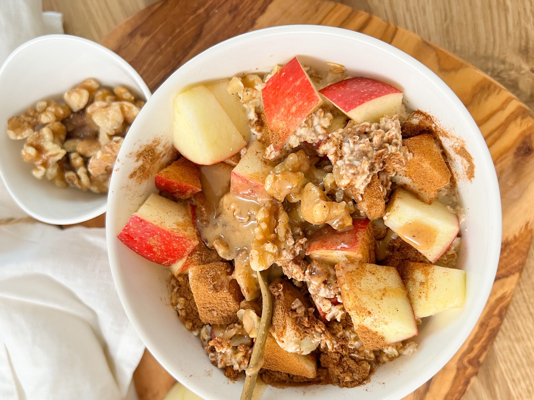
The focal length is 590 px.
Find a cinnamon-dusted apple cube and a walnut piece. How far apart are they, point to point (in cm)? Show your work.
Cinnamon-dusted apple cube: pixel (288, 102), depth ≈ 22.7 cm
Walnut piece: pixel (271, 238), depth ≈ 23.6 cm
Offset across the image ≈ 5.3 cm
Depth offset = 23.6 - 22.7 = 0.9 cm
Distance = √(offset across the image² + depth offset²) = √(5.3² + 0.9²) = 5.4 cm
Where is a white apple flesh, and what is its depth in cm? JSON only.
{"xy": [376, 303], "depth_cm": 22.4}
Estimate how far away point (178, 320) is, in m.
0.257
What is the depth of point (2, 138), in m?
0.269
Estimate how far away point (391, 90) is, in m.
0.223
